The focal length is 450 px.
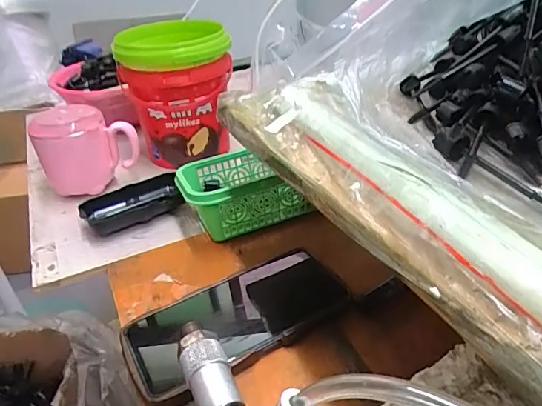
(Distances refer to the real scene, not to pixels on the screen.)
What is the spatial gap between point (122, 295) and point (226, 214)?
0.113m

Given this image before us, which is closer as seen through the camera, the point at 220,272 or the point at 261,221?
the point at 220,272

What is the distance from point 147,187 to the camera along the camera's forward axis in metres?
0.504

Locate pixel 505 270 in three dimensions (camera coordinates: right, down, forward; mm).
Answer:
(83, 24, 159)

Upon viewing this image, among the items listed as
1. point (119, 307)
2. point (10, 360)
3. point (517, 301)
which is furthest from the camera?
point (10, 360)

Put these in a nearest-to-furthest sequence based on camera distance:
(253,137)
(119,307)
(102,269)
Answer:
(253,137) → (119,307) → (102,269)

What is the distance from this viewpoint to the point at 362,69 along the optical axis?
275 mm

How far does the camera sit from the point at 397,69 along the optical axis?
31.2cm

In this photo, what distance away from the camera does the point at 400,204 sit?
20.5cm

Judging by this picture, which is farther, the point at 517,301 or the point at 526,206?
the point at 526,206

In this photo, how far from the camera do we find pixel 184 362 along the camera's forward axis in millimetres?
235

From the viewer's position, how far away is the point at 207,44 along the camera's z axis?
495 millimetres

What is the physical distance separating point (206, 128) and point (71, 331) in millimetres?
388

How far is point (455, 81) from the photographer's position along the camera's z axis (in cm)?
30.4

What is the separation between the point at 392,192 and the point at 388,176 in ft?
0.036

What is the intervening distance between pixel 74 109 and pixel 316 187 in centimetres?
37.0

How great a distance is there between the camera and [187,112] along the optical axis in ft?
1.706

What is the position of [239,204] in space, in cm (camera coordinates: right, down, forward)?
(-2.9, 0.1, 41.1)

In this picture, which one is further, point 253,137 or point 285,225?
point 285,225

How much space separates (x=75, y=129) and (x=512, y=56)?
417 mm

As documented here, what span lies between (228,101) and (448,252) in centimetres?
23.8

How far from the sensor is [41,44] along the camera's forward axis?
4.603ft

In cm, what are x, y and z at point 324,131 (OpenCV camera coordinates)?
(3.3, -4.4, 27.6)
